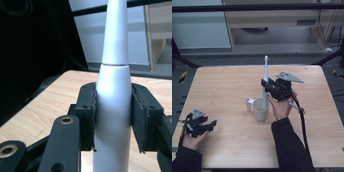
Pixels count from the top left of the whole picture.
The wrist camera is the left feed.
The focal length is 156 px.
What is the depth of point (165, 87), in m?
0.413
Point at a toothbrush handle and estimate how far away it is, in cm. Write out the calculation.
Pixel: (112, 104)
Endpoints: (96, 85), (131, 87)
Apparent size = √((131 − 96)² + (87 − 85)²) = 35 px
Real size ≈ 2.1 cm
Depth = focal length × real size / apparent size = 156 × 2.1 / 35 = 9.4 cm
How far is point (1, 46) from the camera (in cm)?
75.6
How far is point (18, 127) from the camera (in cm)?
43.1
